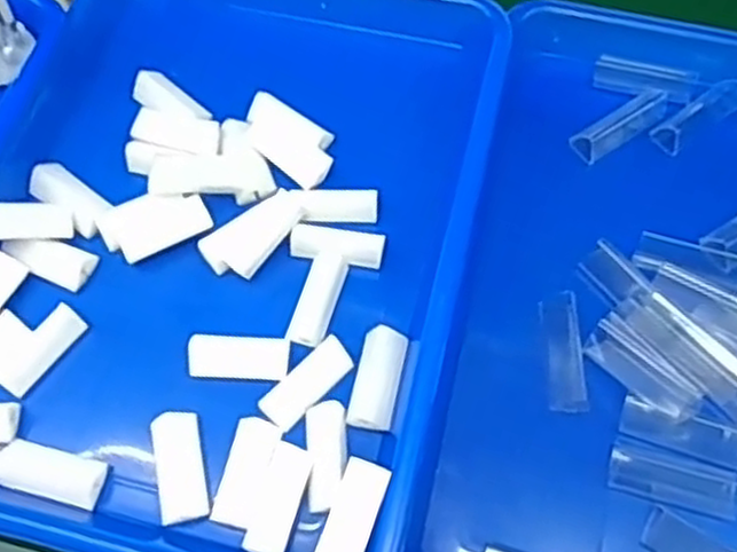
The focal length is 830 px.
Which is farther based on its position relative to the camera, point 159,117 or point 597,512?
point 159,117

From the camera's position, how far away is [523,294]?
16.25 inches

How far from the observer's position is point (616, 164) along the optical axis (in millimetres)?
446

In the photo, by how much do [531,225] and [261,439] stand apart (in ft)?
0.57

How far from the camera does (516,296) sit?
1.353ft

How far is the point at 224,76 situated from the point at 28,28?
0.358ft

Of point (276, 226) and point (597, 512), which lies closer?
point (597, 512)

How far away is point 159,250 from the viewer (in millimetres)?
411

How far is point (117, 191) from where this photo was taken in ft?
1.40

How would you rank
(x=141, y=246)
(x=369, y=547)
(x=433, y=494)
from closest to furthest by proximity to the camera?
1. (x=369, y=547)
2. (x=433, y=494)
3. (x=141, y=246)

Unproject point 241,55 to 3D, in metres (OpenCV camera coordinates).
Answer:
(-0.076, -0.132, 0.488)

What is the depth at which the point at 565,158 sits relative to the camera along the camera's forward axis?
446mm

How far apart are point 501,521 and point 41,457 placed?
0.20 meters

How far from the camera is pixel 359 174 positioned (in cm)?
45.7

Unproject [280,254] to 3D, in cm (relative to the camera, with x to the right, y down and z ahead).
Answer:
(-4.4, -1.1, 41.1)

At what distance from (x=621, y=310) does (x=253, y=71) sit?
0.25 m

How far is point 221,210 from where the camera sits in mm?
422

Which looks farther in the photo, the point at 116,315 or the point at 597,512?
the point at 116,315

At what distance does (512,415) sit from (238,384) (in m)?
0.13

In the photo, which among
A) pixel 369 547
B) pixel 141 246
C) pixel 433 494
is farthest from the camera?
pixel 141 246

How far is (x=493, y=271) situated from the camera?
0.42 m

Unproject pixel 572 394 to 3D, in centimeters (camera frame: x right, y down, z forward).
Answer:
(9.5, 5.5, 38.9)

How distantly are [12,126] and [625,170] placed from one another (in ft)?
1.07
